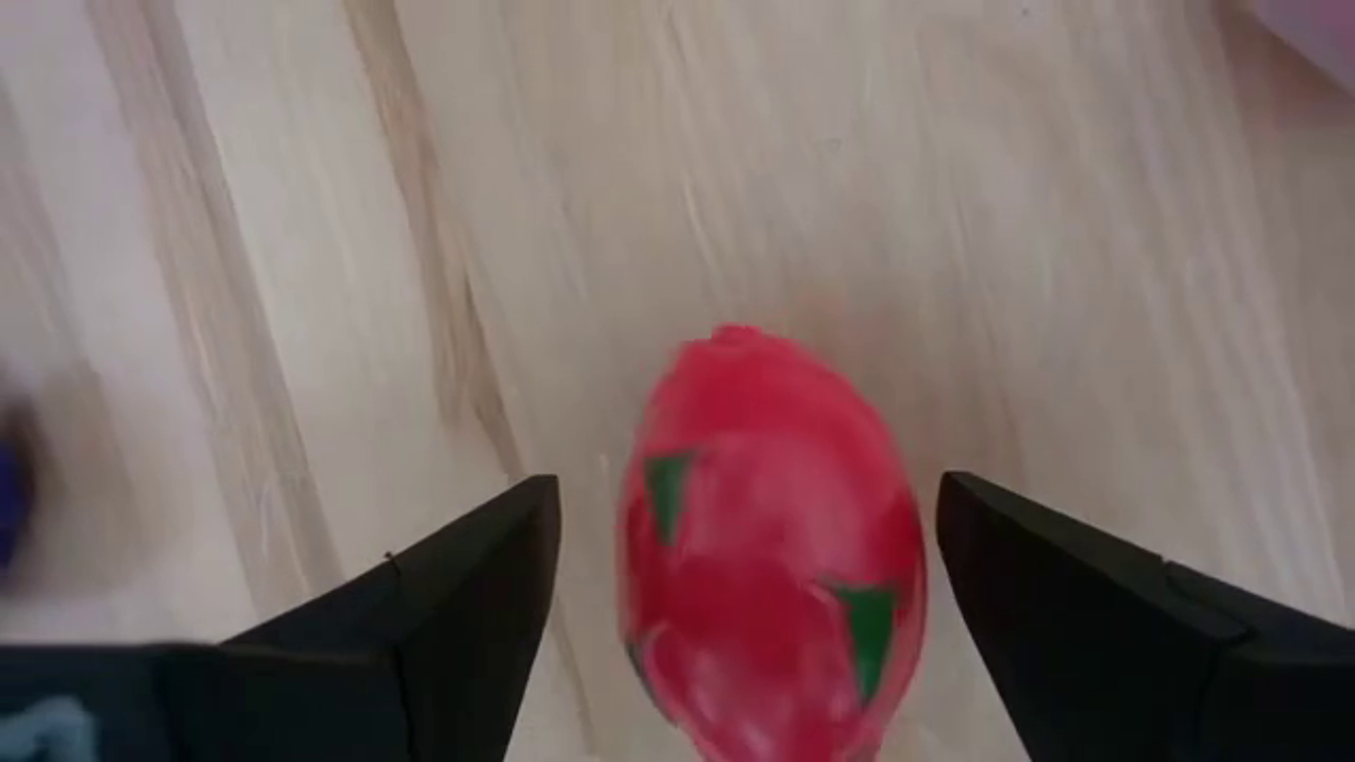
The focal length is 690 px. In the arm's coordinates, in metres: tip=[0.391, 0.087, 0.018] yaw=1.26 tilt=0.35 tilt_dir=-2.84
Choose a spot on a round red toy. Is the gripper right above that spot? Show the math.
Round red toy: pixel (773, 568)
Spot straight below the gripper: (746, 500)
Offset right in the image ≈ 0.006 m
Offset up in the image ≈ -0.002 m
Image right, in the arm's axes = (cos(yaw), sin(yaw)) = (cos(1.26), sin(1.26)) = (0.306, 0.952)
Image up, in the arm's axes = (-sin(yaw), cos(yaw)) = (-0.952, 0.306)
Move = offset right × image right + offset up × image up = 0.006 × (0.306, 0.952) + (-0.002) × (-0.952, 0.306) = (0.004, 0.005) m
Goal = tip + move = (0.391, 0.087) + (0.004, 0.005) = (0.395, 0.092) m
Distance to move = √(0.004² + 0.005²) = 0.006 m
Lined up (within 0.02 m)? 0.006 < 0.02, so yes
